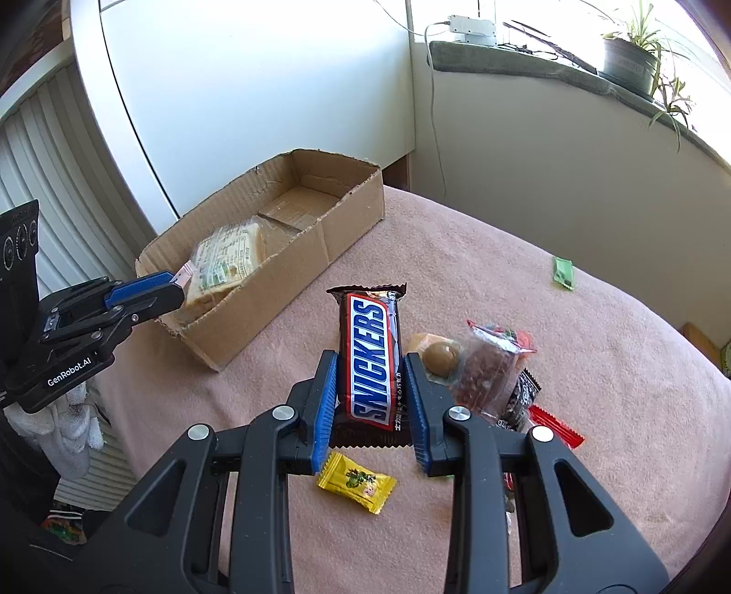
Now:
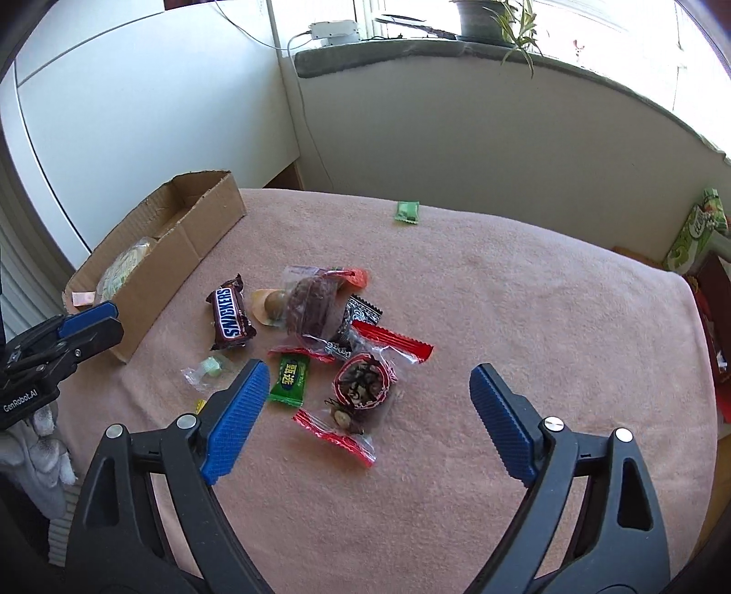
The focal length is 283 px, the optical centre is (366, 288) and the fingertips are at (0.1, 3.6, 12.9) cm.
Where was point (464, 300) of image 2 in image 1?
[604, 389]
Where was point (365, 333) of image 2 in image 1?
[535, 418]
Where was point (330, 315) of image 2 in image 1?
[504, 389]
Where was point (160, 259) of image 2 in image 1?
[288, 262]
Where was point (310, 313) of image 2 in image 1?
[493, 390]
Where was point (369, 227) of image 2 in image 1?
[529, 281]
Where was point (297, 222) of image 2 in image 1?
[452, 251]
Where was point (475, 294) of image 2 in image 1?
[612, 384]
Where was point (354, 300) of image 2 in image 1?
[524, 375]
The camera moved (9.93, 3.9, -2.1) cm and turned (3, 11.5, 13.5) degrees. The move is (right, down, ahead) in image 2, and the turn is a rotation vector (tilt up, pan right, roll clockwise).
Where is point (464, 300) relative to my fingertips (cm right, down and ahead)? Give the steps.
In image 1: (604, 389)
Lens distortion: too large to triangulate
Estimated depth ≈ 21.5 cm
Right of the camera ≈ 7.8 cm
Down from the camera ≈ 1.0 cm
Offset = (right, down, depth) − fingertips = (7.8, 1.0, 21.5) − (0.1, 3.6, 12.9) = (7.7, -2.6, 8.6) cm
Would closing now pinch that exact spot? no
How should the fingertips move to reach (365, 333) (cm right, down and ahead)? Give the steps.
In image 1: (535, 418)
Lens distortion: too large to triangulate
Estimated depth ≈ 18.1 cm
Right of the camera = (x − centre x) × depth ÷ focal length = (365 − 366) × 18.1 ÷ 283 = -0.1 cm
Down from the camera = (y − centre y) × depth ÷ focal length = (333 − 288) × 18.1 ÷ 283 = 2.9 cm
Offset = (right, down, depth) − fingertips = (-0.1, 2.9, 18.1) − (0.1, 3.6, 12.9) = (-0.2, -0.7, 5.2) cm
Would closing now pinch that exact spot? no
